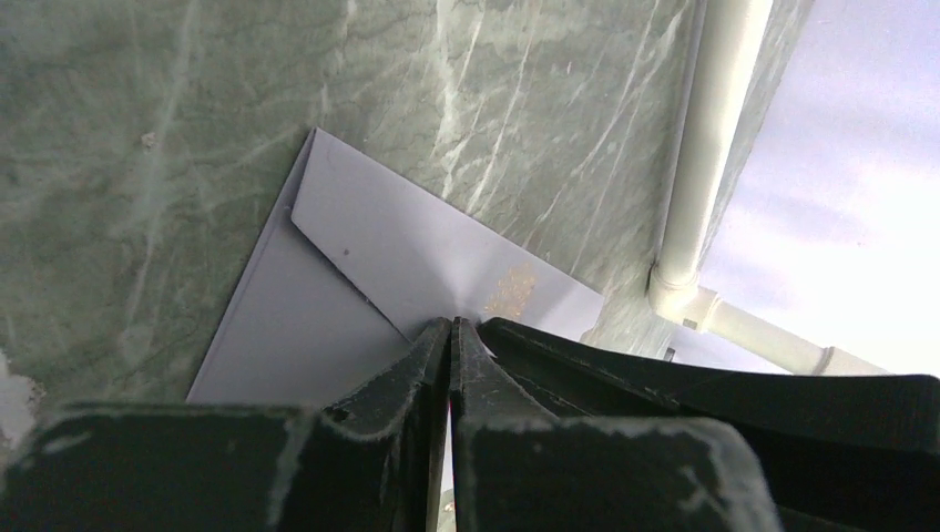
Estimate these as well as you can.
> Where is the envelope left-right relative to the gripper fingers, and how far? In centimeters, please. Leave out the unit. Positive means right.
-1.7
